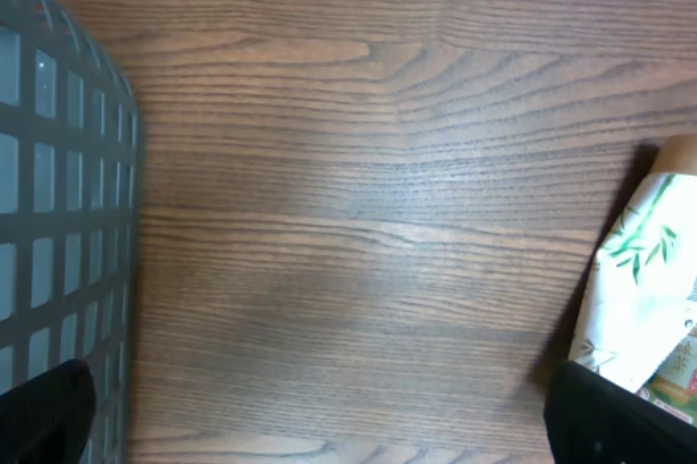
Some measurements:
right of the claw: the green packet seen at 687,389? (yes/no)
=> yes
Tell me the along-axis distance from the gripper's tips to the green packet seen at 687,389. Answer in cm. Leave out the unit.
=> 12.8
